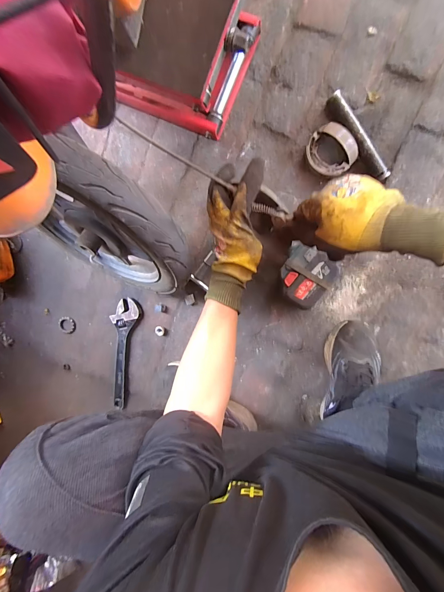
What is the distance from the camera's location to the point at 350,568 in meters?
0.188

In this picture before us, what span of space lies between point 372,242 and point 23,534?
451 mm

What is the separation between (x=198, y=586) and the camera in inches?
7.22

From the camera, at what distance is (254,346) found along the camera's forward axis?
2.215 ft

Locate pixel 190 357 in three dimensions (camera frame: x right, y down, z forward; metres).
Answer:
(-0.045, 0.088, 0.410)

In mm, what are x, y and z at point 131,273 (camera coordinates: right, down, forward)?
(-194, -47, 617)

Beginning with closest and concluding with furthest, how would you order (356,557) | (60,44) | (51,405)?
(60,44) < (356,557) < (51,405)

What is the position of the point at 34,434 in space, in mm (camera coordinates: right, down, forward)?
(-212, 157, 325)

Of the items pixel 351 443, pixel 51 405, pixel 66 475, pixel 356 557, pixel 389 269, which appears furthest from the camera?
pixel 51 405

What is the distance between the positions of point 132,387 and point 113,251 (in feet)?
1.258

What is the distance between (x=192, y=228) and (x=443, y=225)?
1.621 ft

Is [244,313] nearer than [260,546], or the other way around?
[260,546]

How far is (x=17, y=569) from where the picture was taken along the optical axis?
0.731m

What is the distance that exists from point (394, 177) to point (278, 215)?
36.4 centimetres

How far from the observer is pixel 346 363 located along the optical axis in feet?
1.892

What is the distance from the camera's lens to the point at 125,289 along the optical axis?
0.693 meters

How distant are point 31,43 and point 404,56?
2.488ft

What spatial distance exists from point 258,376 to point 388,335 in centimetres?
29.9

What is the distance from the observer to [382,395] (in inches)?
17.87

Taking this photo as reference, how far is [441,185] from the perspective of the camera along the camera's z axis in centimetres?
58.6

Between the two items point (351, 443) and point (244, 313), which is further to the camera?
point (244, 313)

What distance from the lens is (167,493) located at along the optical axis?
0.874ft
